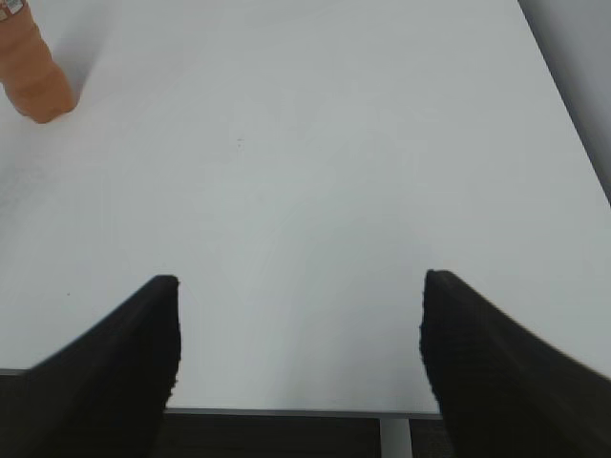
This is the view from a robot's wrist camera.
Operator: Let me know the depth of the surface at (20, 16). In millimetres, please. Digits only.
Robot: 423
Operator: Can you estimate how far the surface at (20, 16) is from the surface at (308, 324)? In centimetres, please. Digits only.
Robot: 37.4
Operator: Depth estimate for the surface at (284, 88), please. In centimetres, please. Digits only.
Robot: 53.4
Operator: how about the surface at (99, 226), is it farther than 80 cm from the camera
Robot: No.
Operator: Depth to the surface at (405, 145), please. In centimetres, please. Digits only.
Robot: 47.8
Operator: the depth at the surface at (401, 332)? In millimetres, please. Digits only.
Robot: 360
